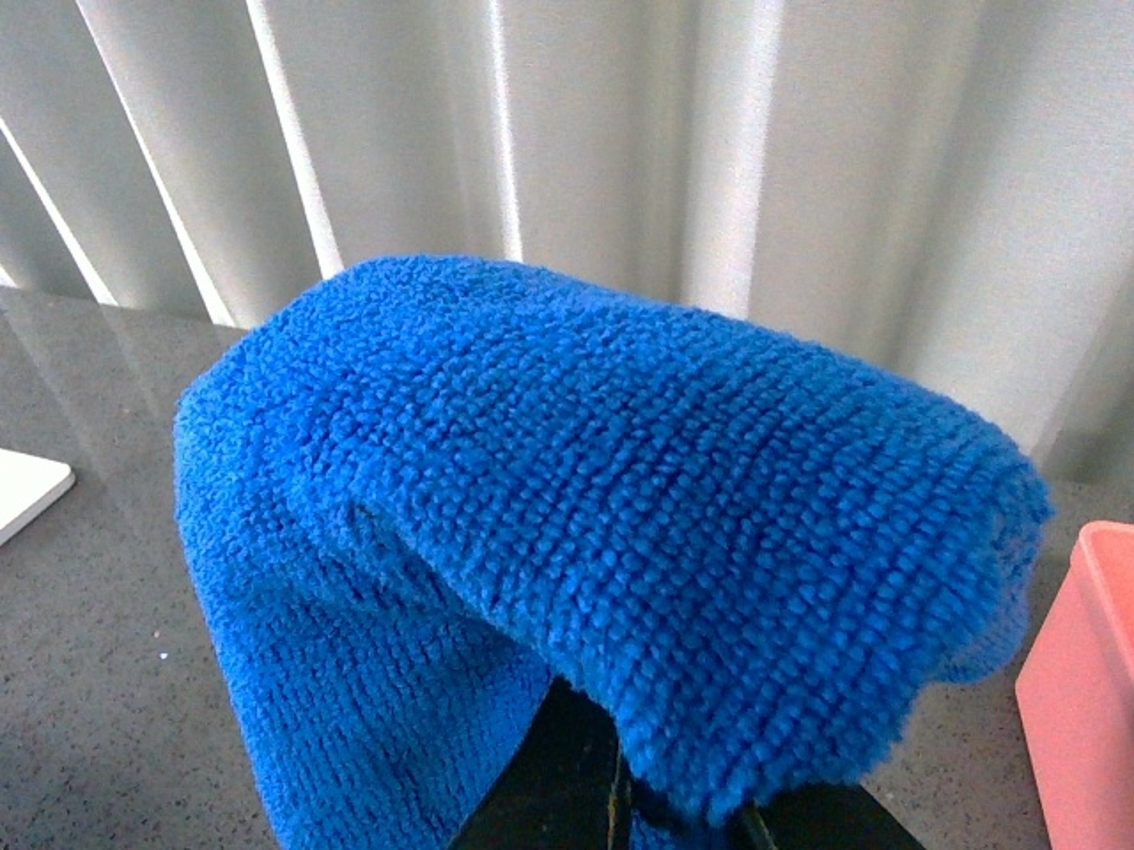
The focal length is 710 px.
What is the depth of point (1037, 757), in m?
0.317
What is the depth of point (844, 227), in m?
0.440
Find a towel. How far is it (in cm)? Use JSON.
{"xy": [587, 532], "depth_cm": 6.7}
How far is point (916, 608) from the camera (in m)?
0.061
